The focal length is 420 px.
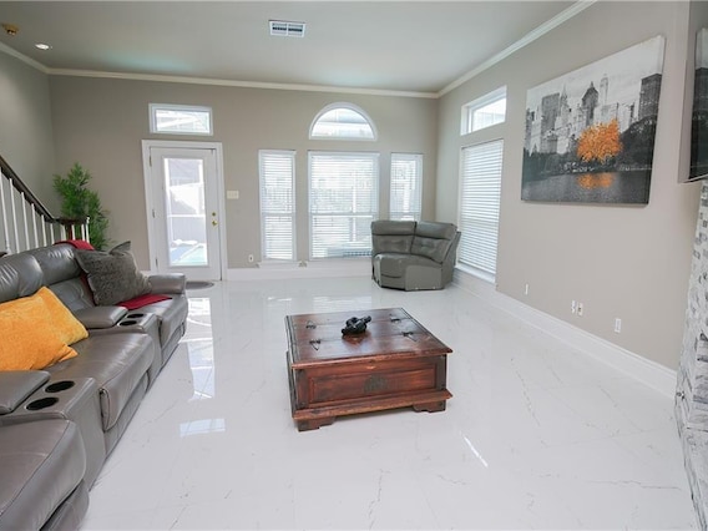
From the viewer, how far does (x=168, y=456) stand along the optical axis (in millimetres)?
2148

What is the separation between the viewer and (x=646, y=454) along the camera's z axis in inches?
81.9

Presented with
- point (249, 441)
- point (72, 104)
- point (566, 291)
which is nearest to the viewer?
point (249, 441)

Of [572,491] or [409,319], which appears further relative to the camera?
[409,319]

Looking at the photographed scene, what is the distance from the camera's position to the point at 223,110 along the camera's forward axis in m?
6.13

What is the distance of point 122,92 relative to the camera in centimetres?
585

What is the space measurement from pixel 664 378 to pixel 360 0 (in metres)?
3.70

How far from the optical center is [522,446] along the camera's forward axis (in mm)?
2176

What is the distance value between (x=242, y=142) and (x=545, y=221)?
441 cm

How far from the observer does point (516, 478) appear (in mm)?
1935

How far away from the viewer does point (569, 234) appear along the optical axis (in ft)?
12.2

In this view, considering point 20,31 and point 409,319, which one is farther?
point 20,31

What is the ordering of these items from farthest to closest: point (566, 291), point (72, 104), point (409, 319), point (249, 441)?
point (72, 104)
point (566, 291)
point (409, 319)
point (249, 441)

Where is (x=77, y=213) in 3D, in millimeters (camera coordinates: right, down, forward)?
(-3635, -683, 5644)

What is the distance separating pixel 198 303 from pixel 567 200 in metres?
4.22

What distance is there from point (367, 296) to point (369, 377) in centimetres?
304

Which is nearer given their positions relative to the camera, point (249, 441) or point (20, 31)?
point (249, 441)

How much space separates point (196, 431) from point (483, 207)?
14.4 ft

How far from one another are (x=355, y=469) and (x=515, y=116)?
13.2 feet

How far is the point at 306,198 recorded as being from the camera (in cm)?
658

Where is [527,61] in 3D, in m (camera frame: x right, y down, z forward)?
(1.81, -2.12, 4.23)

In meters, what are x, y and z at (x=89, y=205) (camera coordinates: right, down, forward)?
(-3.55, -0.81, 5.74)

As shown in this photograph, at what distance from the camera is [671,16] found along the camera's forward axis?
2.66 meters
